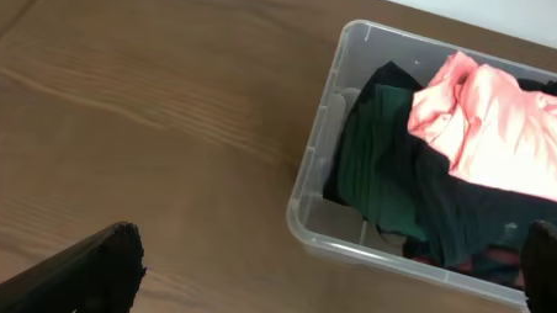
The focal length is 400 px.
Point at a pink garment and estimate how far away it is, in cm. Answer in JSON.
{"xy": [509, 132], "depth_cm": 38.3}
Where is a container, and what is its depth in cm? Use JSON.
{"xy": [328, 226], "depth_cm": 49.6}
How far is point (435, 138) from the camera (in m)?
0.394
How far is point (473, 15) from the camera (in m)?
0.704
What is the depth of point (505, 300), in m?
0.358
